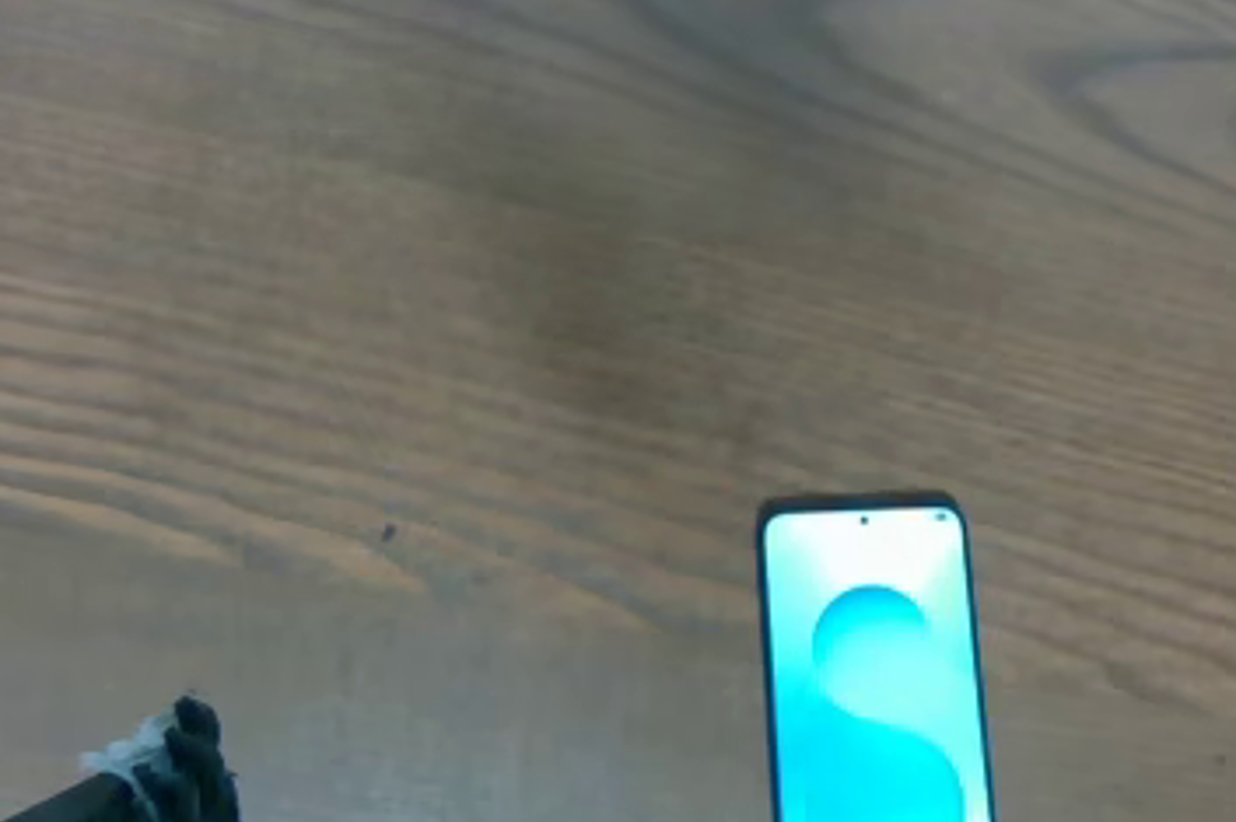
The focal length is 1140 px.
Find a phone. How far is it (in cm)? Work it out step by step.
Position in the image: (884, 785)
Edge pixels: (770, 750), (986, 728)
Apparent size = √((986 - 770)² + (750 - 728)²) = 217 px
True size ≈ 7.5 cm
Depth = focal length × true size / apparent size = 1140 × 7.5 / 217 = 39.4 cm
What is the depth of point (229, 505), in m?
0.36
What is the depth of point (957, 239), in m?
0.45
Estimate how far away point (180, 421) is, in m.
0.37
